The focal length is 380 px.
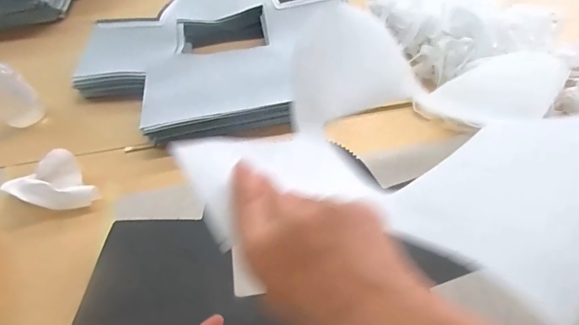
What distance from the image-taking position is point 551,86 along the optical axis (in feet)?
1.590

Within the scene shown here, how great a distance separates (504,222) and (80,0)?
3.267 ft

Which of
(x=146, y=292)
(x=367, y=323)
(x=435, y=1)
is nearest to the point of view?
(x=367, y=323)

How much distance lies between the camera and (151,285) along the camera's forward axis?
0.476 m

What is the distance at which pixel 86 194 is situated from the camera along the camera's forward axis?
1.747 feet

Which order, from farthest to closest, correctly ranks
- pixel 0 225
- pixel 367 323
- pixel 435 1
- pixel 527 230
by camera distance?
pixel 435 1 > pixel 0 225 > pixel 527 230 > pixel 367 323

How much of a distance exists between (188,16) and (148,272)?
512 millimetres

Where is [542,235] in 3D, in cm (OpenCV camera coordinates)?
(19.4, 5.6, 28.3)

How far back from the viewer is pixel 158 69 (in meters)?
0.668

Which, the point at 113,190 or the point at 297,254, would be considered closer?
the point at 297,254

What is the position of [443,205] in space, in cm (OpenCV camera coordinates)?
(13.5, 3.8, 32.7)

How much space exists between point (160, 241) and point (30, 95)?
1.227 feet

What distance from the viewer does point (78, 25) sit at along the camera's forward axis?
2.989ft

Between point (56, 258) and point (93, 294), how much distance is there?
0.232ft

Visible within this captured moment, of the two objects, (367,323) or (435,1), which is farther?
(435,1)

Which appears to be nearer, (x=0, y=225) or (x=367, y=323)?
(x=367, y=323)

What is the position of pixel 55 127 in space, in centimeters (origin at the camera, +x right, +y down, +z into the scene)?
(-40.6, -5.9, 68.4)

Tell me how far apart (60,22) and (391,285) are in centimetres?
97.8

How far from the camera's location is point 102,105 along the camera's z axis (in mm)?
705

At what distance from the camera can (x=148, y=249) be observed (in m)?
0.489

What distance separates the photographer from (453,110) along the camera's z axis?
47.0cm

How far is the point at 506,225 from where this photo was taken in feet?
0.984

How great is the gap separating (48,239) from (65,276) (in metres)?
0.067
